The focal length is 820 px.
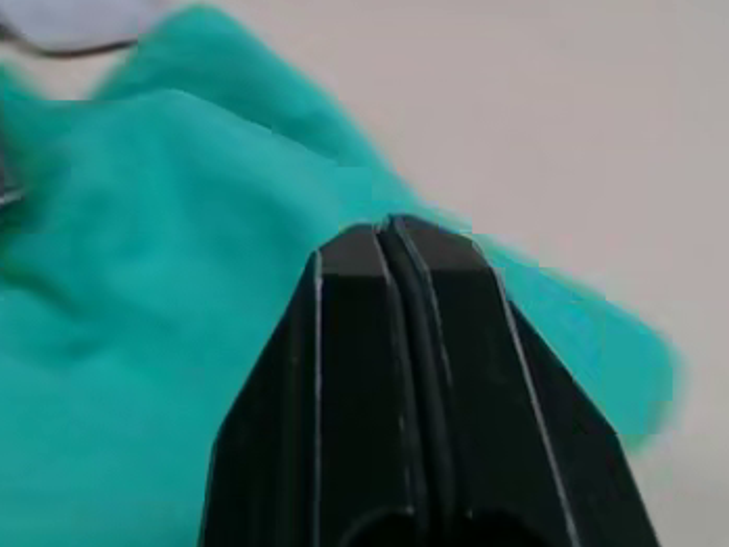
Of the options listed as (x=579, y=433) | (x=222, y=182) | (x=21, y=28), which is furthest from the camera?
(x=21, y=28)

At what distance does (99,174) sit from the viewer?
7.25 inches

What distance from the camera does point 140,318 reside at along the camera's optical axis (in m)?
0.162

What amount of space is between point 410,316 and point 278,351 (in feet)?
0.039

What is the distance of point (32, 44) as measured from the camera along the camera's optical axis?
0.352 m

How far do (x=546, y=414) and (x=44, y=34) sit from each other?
0.345 meters

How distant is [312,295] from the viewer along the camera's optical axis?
0.075 m

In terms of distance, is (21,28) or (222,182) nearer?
(222,182)

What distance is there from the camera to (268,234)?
170mm

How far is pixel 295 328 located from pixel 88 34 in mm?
324

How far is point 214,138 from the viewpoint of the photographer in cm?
18.1

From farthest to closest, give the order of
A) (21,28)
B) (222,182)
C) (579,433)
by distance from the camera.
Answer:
(21,28)
(222,182)
(579,433)

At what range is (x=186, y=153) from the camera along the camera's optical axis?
181mm

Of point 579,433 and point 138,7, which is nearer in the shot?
point 579,433

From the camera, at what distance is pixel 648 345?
0.538ft

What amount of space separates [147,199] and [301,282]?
0.355 ft

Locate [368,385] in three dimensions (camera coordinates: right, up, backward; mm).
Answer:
(0, -9, -66)

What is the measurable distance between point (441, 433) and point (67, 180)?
0.476 feet

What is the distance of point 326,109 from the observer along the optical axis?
23.3 centimetres

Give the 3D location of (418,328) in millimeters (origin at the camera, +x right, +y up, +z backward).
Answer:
(5, -5, -71)

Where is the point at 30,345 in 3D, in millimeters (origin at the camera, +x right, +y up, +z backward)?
(-66, -14, -162)

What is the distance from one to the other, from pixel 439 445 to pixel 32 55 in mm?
342
